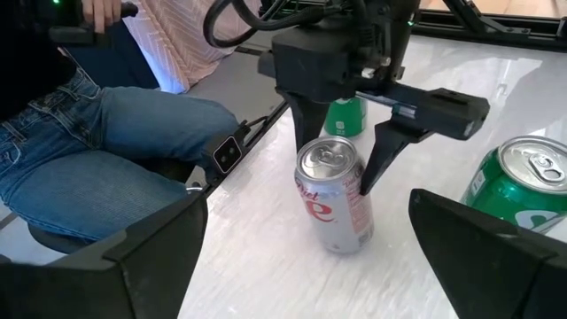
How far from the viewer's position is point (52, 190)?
0.592 meters

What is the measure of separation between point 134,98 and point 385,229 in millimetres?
680

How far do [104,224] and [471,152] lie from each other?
647 millimetres

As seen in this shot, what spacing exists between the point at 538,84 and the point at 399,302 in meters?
0.394

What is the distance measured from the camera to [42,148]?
2.043 ft

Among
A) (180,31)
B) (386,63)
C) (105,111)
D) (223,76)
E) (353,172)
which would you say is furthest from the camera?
(223,76)

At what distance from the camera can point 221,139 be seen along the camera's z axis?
400 millimetres

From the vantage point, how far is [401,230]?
322 millimetres

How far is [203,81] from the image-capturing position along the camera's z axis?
2.005 m

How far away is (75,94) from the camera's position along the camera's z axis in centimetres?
68.6

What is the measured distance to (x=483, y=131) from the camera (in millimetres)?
389

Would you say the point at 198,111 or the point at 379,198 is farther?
the point at 198,111

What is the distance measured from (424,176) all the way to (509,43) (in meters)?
0.331

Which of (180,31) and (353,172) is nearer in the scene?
(353,172)

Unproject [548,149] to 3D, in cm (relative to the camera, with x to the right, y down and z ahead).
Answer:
(20.2, -0.6, 21.5)

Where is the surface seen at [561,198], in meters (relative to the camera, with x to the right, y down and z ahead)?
(0.190, 0.028, 0.194)

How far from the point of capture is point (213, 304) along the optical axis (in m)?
0.309

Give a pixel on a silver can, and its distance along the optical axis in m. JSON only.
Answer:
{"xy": [336, 203], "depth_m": 0.248}
